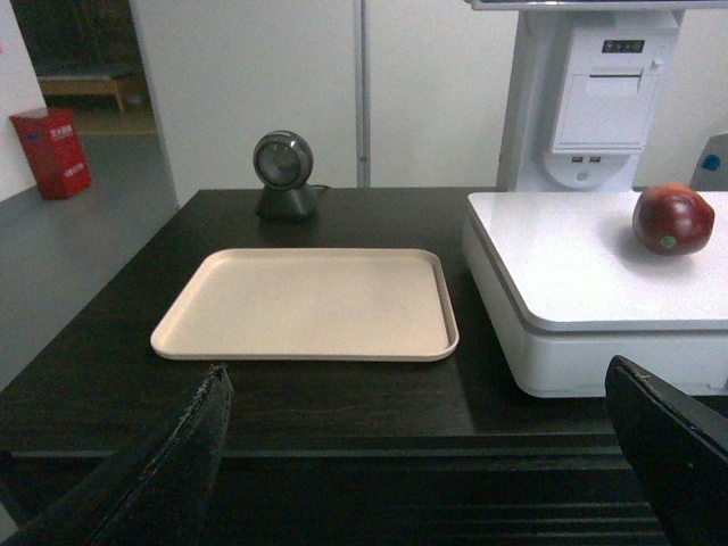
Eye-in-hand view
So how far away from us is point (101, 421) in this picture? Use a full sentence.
The camera is separated from point (101, 421) by 0.369 metres.
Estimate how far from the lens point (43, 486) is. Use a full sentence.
The depth of point (43, 486) is 0.360 metres.
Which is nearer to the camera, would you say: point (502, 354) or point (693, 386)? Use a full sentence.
Comparing how far point (502, 354) and point (693, 386) are from the camera, the nearer is point (693, 386).
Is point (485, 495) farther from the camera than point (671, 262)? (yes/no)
No.
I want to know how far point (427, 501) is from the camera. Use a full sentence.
From the lens, point (427, 501) is about 0.362 metres away.
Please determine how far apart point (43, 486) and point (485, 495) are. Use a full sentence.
The Euclidean distance from point (43, 486) to point (485, 495) measures 0.354 metres.
